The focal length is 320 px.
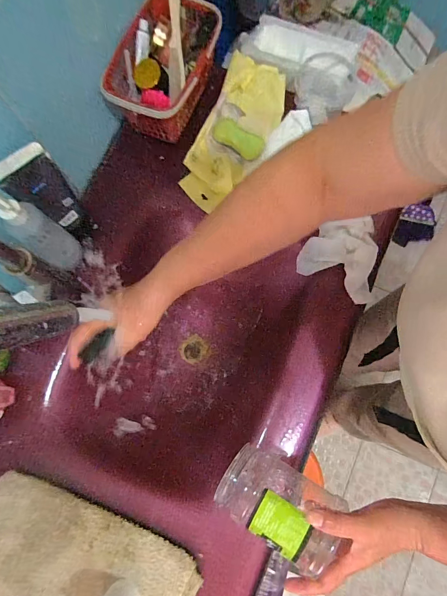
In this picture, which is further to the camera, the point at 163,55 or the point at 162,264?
the point at 163,55

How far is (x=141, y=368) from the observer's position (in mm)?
606

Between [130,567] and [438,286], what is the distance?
0.512m

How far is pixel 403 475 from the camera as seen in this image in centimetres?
108.0

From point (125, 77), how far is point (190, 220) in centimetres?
23.5

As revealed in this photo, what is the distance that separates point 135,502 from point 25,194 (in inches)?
18.69

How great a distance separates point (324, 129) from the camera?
30.7cm

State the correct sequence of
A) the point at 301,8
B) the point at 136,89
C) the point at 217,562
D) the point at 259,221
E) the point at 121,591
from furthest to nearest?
the point at 301,8
the point at 136,89
the point at 217,562
the point at 121,591
the point at 259,221

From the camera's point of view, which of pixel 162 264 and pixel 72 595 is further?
pixel 72 595

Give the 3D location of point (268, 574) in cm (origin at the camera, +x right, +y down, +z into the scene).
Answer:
(7.9, 48.5, 49.1)

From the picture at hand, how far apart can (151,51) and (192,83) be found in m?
0.108

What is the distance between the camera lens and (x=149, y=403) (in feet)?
1.886

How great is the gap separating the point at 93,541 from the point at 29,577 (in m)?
0.096

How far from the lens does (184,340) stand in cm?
62.7

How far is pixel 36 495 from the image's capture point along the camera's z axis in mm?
434

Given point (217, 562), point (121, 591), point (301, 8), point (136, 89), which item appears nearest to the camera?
point (121, 591)

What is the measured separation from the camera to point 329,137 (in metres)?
0.300

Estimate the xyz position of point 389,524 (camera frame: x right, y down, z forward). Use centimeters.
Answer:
(17.7, 24.2, 29.8)

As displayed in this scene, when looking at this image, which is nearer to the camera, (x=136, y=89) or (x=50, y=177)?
(x=50, y=177)

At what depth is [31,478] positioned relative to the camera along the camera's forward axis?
447mm

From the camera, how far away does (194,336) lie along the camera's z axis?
0.628 metres

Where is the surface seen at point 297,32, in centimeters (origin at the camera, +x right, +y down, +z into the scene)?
(14.4, -49.0, 65.8)

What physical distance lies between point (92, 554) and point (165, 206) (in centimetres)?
57.3
